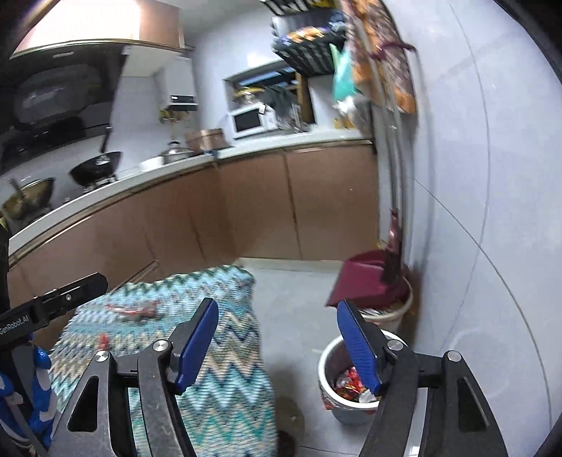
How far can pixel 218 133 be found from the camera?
1.58 meters

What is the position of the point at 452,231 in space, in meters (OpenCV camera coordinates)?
(0.378, -0.002, 0.374)

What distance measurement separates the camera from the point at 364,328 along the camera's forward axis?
85mm

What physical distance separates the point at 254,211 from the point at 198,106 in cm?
126.5

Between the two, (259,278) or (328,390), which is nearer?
(328,390)

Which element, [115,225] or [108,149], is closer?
[115,225]

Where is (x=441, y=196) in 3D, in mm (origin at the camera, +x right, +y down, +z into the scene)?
(405, -91, 442)

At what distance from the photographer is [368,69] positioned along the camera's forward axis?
0.58m

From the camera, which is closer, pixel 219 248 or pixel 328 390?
pixel 328 390

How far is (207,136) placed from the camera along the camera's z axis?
1501 millimetres

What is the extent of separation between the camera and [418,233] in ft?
2.32

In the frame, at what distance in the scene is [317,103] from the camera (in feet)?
4.63

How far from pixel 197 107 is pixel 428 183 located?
1.87 meters

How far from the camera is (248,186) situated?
49.50 inches

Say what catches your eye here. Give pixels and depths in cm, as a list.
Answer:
- wok (97, 166): 72.0 cm
- cloth (227, 354): 31.9 cm
- bin (337, 408): 37.0 cm

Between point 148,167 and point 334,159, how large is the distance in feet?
3.72

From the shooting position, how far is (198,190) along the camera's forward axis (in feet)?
3.76

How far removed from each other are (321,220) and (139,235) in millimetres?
909
